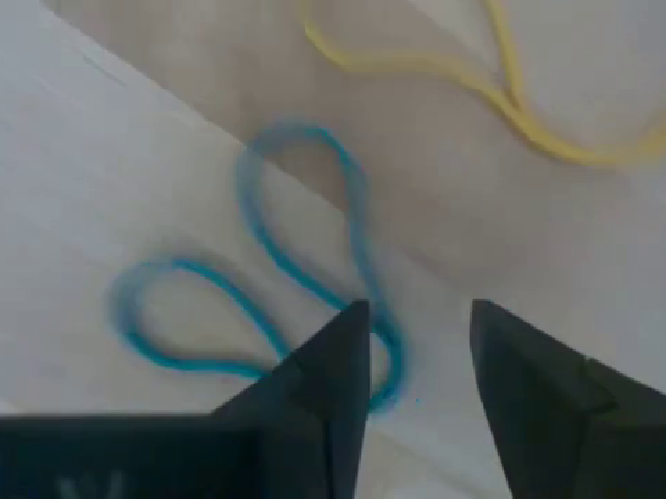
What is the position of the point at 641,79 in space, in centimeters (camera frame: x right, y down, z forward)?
(7.3, -4.0, 10.0)

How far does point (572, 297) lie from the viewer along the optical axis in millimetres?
112

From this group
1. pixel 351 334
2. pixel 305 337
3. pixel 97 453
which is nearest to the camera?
pixel 97 453

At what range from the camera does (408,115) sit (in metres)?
0.103

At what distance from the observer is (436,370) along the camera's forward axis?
4.62 inches

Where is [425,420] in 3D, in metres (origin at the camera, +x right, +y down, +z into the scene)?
(0.025, 0.047, 0.121)

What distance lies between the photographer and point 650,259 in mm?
109

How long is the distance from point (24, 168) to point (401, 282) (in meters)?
0.092

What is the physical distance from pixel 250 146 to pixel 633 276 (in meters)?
0.102

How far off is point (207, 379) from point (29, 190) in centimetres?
6.1

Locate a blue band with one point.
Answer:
[283,261]

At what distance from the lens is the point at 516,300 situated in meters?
0.113

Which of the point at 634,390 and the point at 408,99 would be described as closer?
the point at 634,390

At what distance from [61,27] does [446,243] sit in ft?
0.322

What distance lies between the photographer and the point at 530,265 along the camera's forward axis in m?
0.110

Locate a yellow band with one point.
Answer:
(525,118)

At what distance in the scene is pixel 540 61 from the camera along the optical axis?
9.9cm

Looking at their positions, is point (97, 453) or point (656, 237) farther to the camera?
point (656, 237)

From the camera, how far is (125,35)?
0.101 meters
